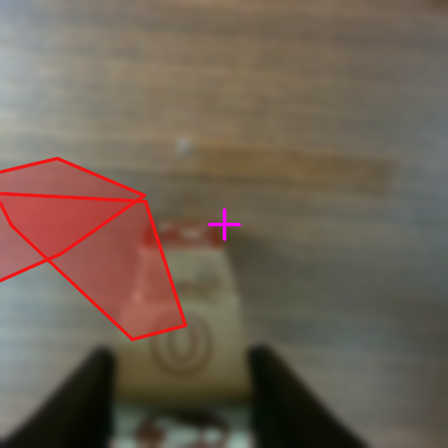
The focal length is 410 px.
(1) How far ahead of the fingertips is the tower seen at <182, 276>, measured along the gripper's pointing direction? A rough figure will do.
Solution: 0.03 metres
